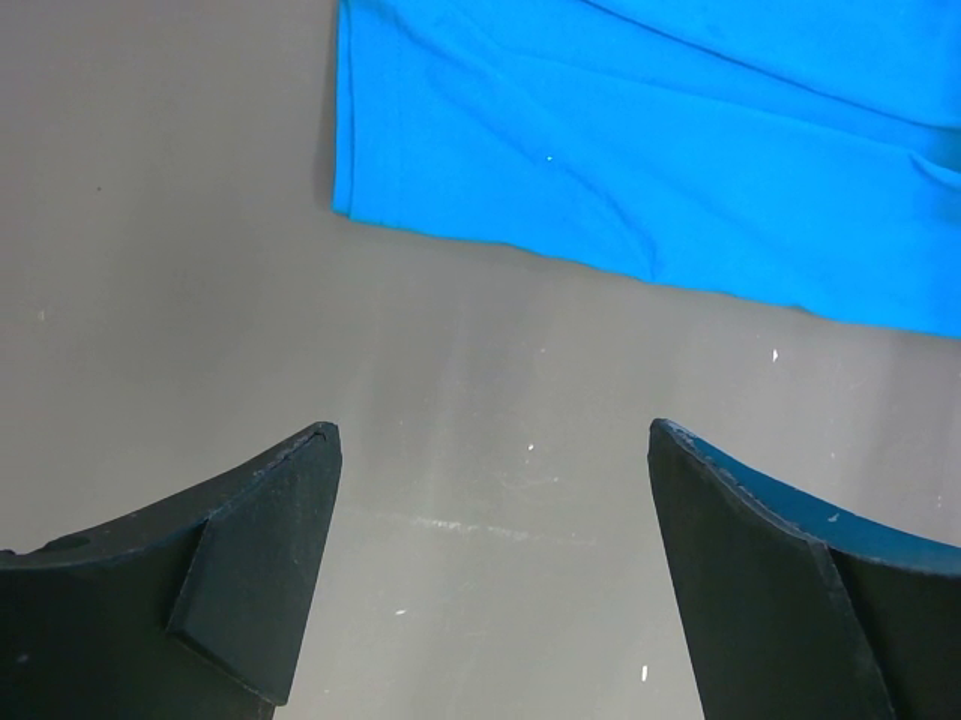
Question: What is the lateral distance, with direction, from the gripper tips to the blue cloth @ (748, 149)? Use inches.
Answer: right by 5.2 in

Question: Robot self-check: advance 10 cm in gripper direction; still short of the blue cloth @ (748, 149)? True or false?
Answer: true

